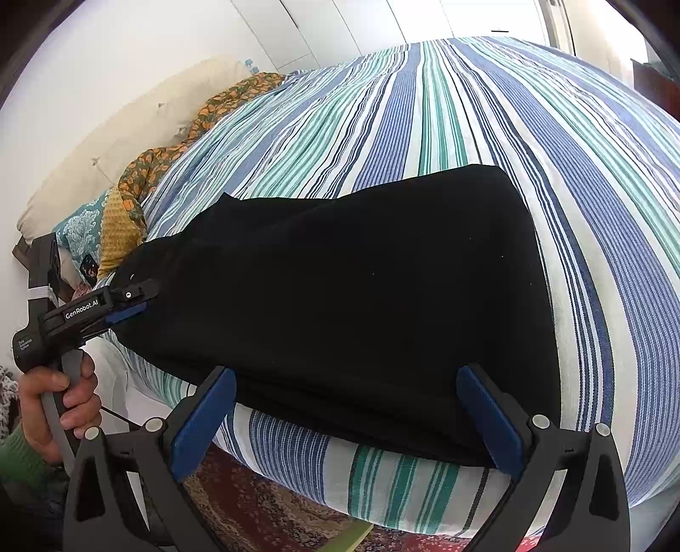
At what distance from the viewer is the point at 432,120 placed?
292 millimetres

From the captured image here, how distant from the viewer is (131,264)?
0.363 meters

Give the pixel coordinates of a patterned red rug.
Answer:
(264,514)

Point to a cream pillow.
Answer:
(115, 140)

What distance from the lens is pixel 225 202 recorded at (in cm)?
31.8

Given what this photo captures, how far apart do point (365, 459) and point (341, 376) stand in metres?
0.042

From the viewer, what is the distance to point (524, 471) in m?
0.042

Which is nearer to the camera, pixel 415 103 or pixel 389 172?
pixel 389 172

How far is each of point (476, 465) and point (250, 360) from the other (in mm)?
131

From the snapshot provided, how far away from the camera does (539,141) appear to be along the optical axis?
19.0 cm

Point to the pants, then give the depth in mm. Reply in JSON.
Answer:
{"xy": [361, 297], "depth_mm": 147}

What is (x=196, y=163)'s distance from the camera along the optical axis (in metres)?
0.672

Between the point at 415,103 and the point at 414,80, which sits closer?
the point at 415,103

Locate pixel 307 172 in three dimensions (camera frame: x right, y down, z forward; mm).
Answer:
(-49, -167, 336)

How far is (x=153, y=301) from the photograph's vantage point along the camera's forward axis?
0.812 feet

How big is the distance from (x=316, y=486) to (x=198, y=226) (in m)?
0.324

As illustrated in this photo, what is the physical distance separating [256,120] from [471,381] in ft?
3.136

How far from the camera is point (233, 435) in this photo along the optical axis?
0.467ft

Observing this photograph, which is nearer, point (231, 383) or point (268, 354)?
point (231, 383)

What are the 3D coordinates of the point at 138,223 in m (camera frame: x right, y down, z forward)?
(-0.557, -0.186, 0.535)
